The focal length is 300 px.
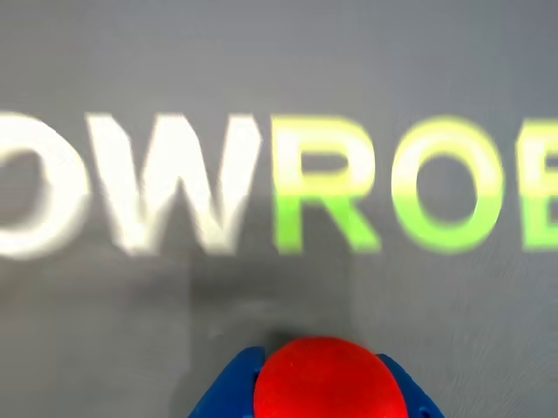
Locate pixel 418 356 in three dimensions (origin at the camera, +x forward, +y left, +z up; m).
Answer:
(0.112, -0.052, -0.053)

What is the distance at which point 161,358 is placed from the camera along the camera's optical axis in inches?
4.27

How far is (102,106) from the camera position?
0.356ft

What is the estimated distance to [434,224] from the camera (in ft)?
0.372

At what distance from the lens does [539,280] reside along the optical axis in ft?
0.377

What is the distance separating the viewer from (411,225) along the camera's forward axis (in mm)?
113

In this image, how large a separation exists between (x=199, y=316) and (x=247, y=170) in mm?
56

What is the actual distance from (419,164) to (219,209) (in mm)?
76

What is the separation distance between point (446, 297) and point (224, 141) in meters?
0.100

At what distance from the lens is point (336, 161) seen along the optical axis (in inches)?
4.41

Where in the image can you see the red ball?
(326, 381)

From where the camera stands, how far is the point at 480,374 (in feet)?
0.371

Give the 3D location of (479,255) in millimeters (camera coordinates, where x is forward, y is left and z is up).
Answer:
(114, -76, -16)

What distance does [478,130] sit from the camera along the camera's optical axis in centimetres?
11.5

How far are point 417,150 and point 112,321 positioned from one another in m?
0.127
